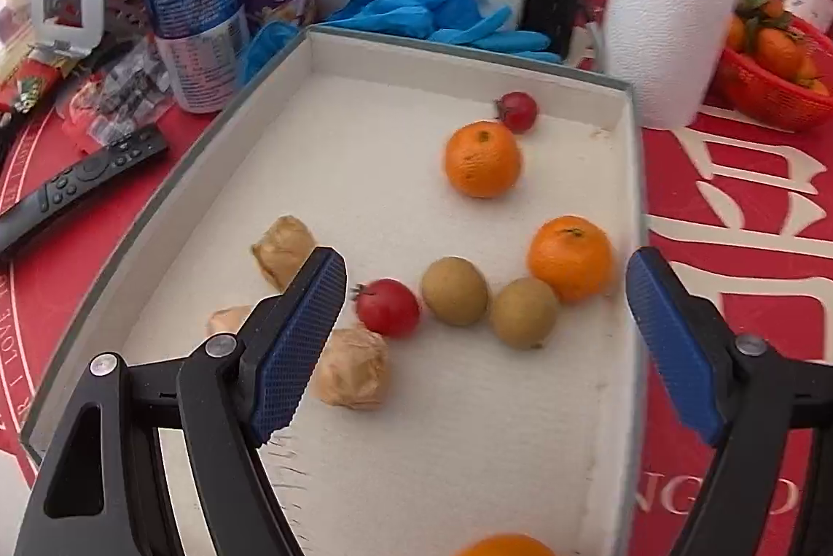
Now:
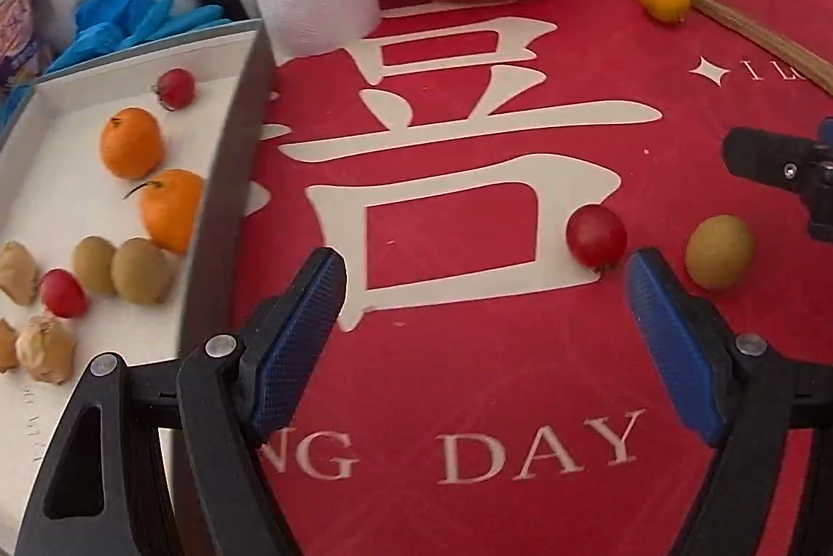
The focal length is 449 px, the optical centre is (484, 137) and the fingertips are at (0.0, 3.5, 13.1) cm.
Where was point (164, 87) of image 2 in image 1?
[511, 108]
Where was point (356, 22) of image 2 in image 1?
[688, 111]
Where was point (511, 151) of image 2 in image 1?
[809, 271]
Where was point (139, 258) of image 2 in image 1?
[538, 303]
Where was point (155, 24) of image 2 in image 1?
[486, 31]
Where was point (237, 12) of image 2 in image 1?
[562, 50]
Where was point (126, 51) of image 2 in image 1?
[452, 47]
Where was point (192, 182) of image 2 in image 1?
[600, 237]
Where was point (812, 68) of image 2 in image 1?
out of view
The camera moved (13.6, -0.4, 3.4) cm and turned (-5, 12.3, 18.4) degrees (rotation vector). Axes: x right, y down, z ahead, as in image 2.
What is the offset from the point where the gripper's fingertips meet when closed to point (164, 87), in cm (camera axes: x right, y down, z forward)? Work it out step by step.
Same point in image 1: (511, 108)
Lens distortion: too large to triangulate
Depth by eye: about 20.6 cm
Right of the camera: about -18.1 cm
Down from the camera: about -2.8 cm
Offset = (right, down, depth) - fingertips = (-18.1, -2.8, 20.6) - (0.0, 3.5, 13.1) = (-18.1, -6.3, 7.5) cm
Between the fingers? no
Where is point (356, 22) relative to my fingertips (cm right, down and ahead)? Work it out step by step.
Same point in image 1: (688, 111)
Lens distortion: too large to triangulate
Depth by eye: about 25.8 cm
Right of the camera: about -7.7 cm
Down from the camera: about -7.0 cm
Offset = (right, down, depth) - fingertips = (-7.7, -7.0, 25.8) - (0.0, 3.5, 13.1) = (-7.7, -10.5, 12.7) cm
Between the fingers? no
